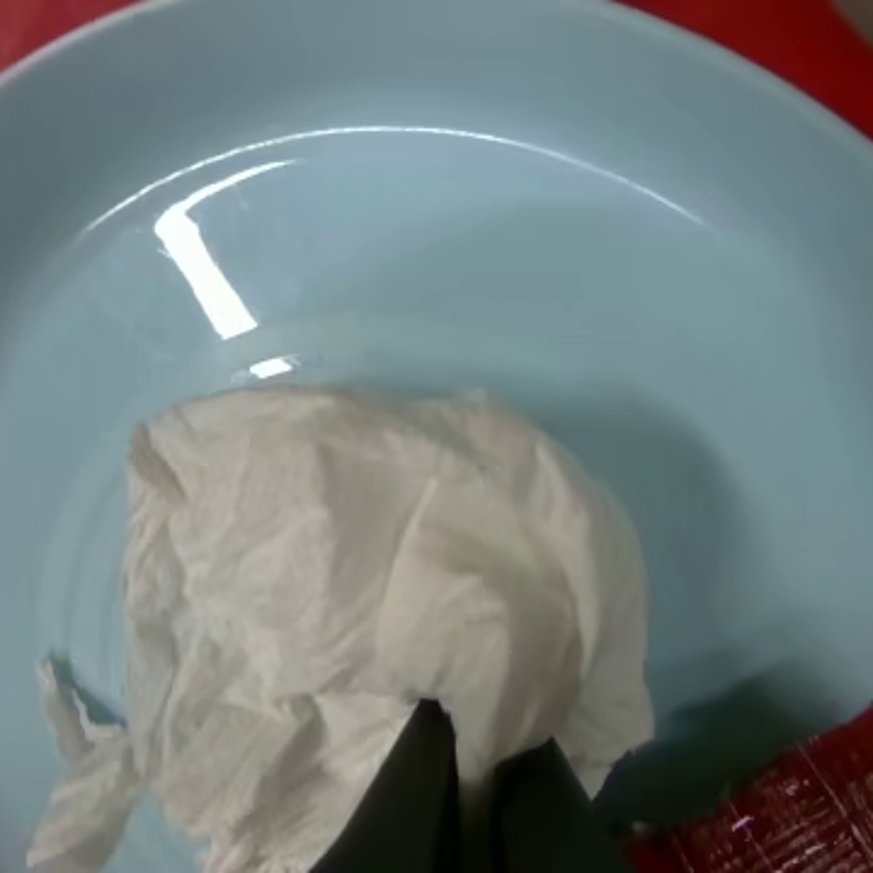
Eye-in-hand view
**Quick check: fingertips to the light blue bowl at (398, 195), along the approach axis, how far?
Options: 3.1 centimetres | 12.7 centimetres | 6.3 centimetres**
3.1 centimetres

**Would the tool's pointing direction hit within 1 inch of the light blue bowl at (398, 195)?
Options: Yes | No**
No

